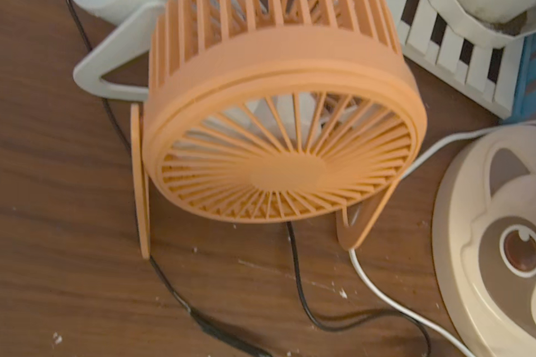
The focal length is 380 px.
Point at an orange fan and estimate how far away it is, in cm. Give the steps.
Position in the image: (283, 122)
Endpoints: (139, 104), (418, 93)
Span in the image = sqrt((418 - 139)^2 + (104 - 93)^2) = 279 px
Physical span ≈ 11.0 cm
Distance from the camera = focal length * physical span / span in the image = 380 * 11.0 / 279 = 15.0 cm
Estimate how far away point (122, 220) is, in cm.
23.9
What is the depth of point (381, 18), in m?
0.149
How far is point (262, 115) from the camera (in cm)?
14.8
